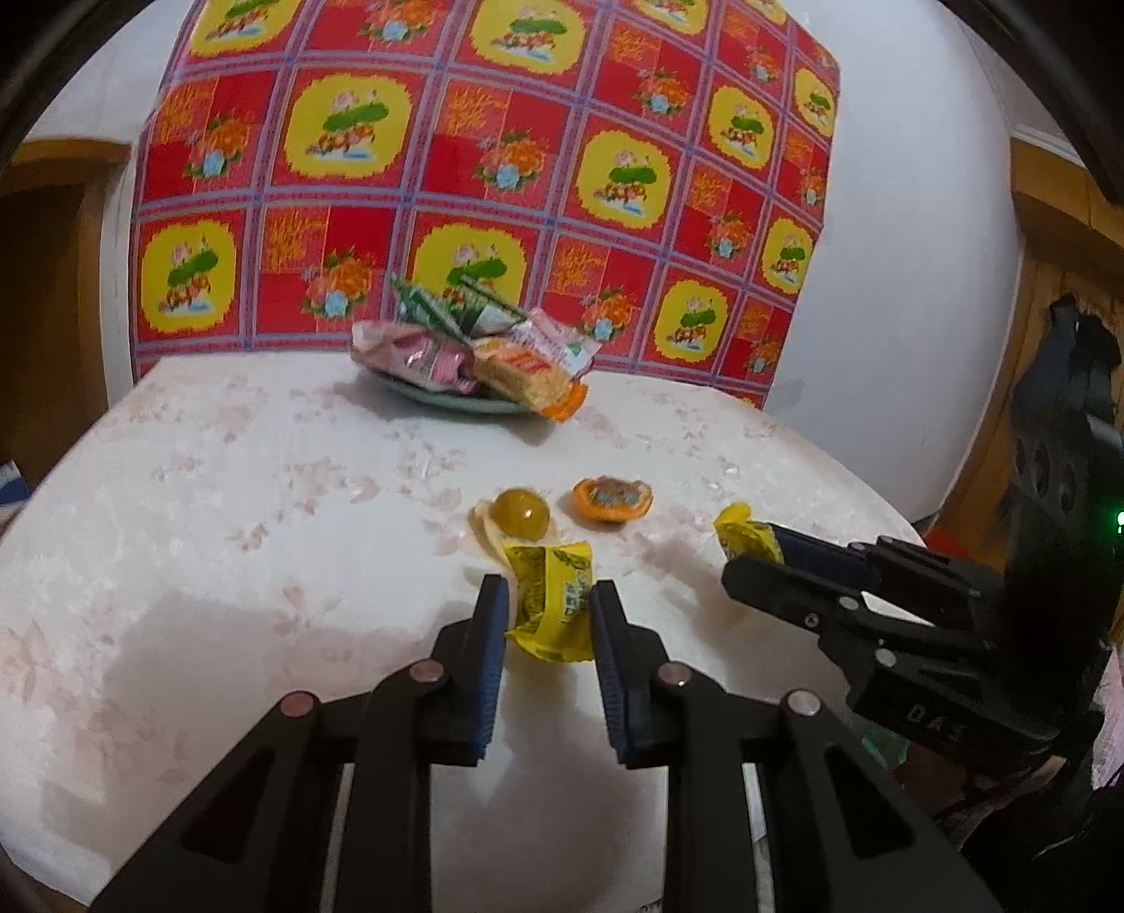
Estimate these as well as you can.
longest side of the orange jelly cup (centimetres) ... 4
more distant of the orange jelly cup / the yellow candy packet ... orange jelly cup
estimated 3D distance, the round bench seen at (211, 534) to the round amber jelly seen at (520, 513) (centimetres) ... 13
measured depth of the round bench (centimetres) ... 14
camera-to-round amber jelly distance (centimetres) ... 18
